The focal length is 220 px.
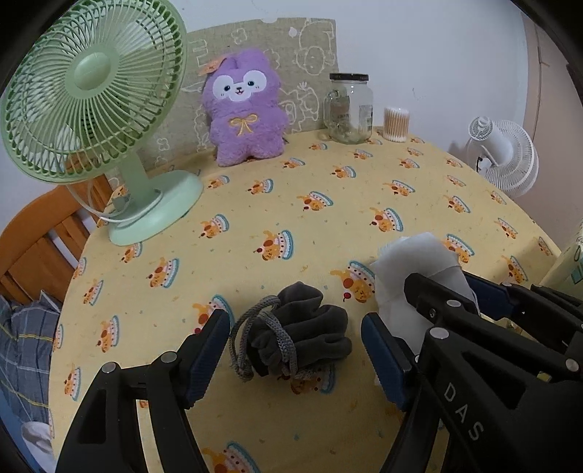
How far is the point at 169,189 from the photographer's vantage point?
28.2cm

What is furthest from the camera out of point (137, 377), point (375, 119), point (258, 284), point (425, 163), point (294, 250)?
point (375, 119)

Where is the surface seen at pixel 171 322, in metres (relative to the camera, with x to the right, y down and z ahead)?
(-0.101, 0.056, 0.159)

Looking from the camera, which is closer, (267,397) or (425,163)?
(267,397)

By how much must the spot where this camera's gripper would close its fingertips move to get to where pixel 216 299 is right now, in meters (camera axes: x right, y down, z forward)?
(-0.063, 0.002, 0.042)

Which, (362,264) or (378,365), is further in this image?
(362,264)

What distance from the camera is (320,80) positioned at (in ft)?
1.21

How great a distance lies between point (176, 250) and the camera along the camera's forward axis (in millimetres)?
218

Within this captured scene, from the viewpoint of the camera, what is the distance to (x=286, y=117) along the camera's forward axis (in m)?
0.34

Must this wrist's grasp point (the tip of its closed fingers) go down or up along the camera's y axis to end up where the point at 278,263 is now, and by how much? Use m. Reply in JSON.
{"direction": "up", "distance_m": 0.027}

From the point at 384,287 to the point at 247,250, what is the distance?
0.416 feet

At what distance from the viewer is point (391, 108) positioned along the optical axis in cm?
34.9

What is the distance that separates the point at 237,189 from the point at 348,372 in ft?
0.84

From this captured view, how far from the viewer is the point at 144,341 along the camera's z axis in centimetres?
14.6

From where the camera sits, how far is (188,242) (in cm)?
22.5

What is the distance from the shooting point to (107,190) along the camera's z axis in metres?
0.36

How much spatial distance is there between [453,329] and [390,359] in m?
0.03

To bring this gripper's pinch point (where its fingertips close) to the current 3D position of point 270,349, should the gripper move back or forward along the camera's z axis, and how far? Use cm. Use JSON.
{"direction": "back", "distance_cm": 2.4}

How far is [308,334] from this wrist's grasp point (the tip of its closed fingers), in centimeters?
2.0

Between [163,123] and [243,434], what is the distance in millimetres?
499

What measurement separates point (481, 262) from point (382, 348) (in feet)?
0.58

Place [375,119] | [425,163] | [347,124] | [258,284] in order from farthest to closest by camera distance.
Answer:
[375,119] > [347,124] > [425,163] > [258,284]

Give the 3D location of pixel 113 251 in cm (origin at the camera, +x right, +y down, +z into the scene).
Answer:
(-24.6, -0.4, 23.3)

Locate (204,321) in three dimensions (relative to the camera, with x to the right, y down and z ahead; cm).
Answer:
(-7.0, 5.2, 15.9)

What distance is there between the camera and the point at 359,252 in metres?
0.19

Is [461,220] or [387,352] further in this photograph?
[461,220]

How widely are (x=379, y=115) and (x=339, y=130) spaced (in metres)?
0.19
